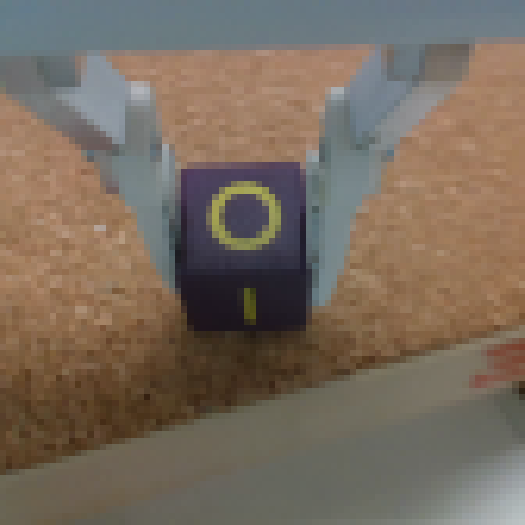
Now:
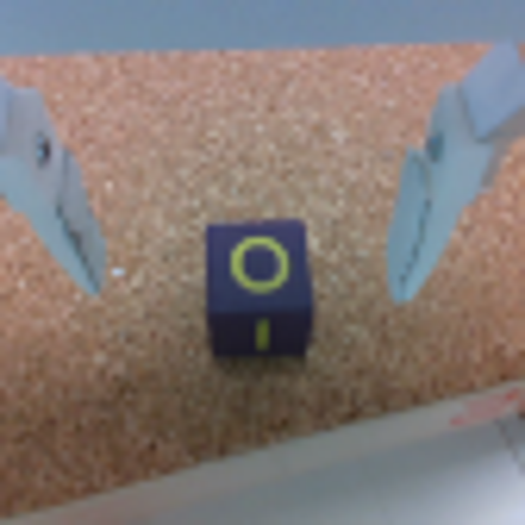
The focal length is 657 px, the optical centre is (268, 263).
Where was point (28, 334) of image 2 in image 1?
out of view
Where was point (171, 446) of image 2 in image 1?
[169, 396]
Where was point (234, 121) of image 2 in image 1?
[214, 99]
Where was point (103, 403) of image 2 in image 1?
[87, 354]
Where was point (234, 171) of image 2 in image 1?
[217, 141]
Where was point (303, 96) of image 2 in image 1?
[281, 79]
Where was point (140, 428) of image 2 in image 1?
[131, 377]
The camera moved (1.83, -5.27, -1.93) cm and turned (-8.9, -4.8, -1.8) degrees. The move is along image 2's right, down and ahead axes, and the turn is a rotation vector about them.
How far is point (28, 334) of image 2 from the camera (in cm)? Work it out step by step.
Match in image 1: out of view, so can't triangulate
Depth by eye ≈ 23.7 cm
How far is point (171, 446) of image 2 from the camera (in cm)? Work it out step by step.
Match in image 1: (169, 396)
Lens distortion: small
With the camera's turn undone = (169, 396) rotated by (8.9, 4.8, 1.8) degrees = (224, 289)
Disparity in y = 289 − 446 = -157 px
Pixels from centre = 289 − 263 = 26 px
Depth = (focal length × move down − pixels from centre × move ahead) / disparity = (657 × (-5.27) − 26 × (-1.93)) / (-157) = (-3462.39 − (-50.18)) / (-157) = -3412.21 / (-157) = 21.7 cm
